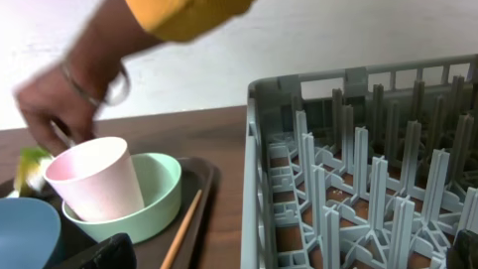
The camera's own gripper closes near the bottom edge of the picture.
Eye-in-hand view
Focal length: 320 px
axial distance tip to the pink cup ... 19 cm.
lateral move to align with the blue dish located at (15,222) ... Left by 29 cm.
the blue dish depth along approach from the fingertips ... 20 cm.
the large dark brown serving tray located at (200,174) offset from the fingertips along pointing direction ... 31 cm.
